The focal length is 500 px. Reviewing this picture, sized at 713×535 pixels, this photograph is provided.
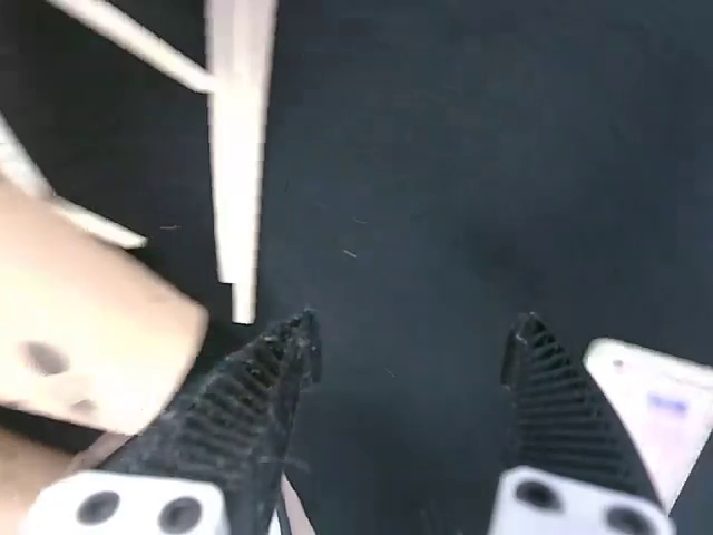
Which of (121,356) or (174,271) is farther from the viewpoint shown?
(174,271)

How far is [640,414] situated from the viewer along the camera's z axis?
0.246m

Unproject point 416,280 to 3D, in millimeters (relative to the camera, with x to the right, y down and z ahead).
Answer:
(29, 9, 221)

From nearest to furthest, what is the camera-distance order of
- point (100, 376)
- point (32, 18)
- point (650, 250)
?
point (100, 376)
point (32, 18)
point (650, 250)

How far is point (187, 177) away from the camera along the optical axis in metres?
0.202

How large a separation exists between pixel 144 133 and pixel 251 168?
42mm

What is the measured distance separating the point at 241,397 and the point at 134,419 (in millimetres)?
77

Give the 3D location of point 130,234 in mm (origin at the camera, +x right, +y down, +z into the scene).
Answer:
(-88, -10, 203)

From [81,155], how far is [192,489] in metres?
0.162

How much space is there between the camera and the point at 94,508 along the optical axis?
75mm

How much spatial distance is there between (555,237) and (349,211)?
93mm

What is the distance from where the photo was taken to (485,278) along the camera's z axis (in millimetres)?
225

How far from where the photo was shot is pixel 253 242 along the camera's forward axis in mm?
209

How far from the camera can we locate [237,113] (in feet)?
0.651

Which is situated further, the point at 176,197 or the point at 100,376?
the point at 176,197

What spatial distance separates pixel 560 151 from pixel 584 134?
0.040 ft

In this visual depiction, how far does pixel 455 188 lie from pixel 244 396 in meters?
0.143

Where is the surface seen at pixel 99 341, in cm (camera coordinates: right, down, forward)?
(-7.4, 2.4, 14.9)

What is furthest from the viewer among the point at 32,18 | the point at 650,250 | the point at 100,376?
the point at 650,250

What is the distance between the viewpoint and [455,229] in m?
0.219

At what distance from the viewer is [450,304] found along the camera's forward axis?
226 mm

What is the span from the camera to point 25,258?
13.9 cm
